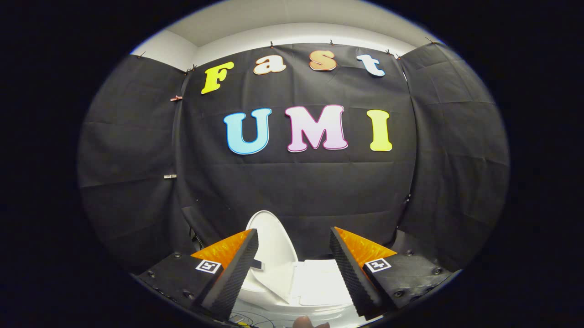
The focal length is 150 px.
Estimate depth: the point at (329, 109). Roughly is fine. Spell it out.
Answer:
Eighty-five centimetres.
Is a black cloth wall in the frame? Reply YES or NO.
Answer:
YES.
